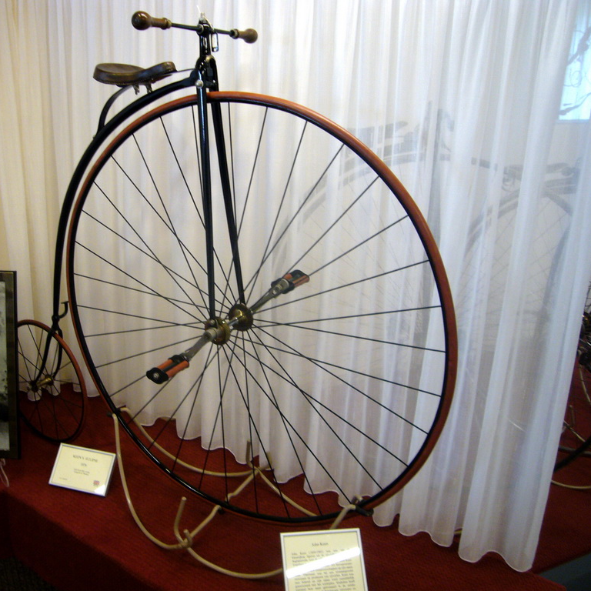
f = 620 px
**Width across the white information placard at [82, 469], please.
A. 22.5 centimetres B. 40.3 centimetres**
A.

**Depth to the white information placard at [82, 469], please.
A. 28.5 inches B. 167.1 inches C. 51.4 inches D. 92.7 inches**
D.

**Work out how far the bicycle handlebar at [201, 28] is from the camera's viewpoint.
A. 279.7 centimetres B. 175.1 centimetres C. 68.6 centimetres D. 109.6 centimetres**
B.

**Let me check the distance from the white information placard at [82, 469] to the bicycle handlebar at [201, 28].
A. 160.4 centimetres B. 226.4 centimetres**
A.

